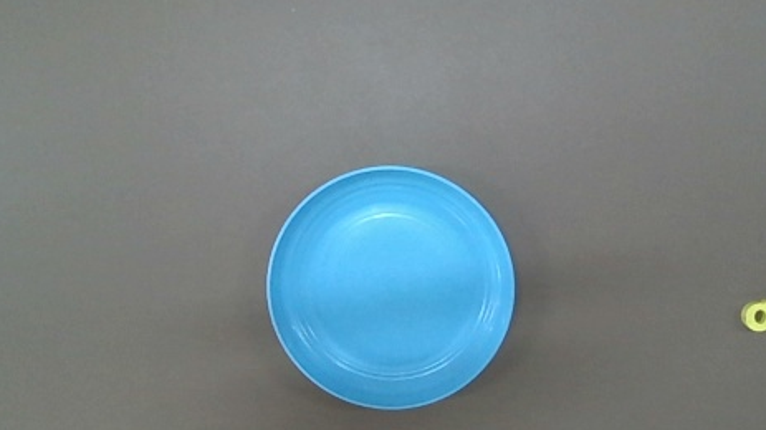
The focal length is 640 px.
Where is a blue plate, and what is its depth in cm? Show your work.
Pixel: (392, 281)
Edge pixels: (267, 288), (513, 288)
Size in the image = 513 - 267 = 246 px
Physical size: about 19.6 cm
Distance from the camera = focal length * physical size / size in the image = 640 * 19.6 / 246 = 51.0 cm
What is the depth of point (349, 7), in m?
0.513
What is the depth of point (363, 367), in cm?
53.2
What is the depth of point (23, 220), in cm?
53.7
